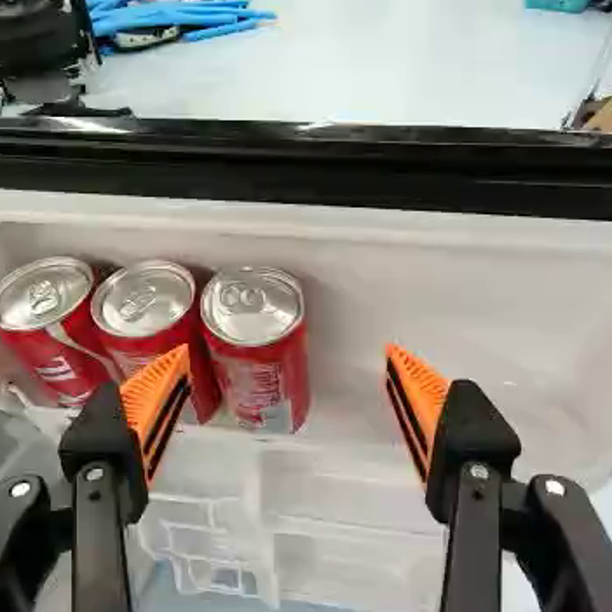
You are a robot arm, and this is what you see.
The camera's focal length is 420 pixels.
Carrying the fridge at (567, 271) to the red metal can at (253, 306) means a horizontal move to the left in the frame.
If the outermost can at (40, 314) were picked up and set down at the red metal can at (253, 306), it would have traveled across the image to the right.
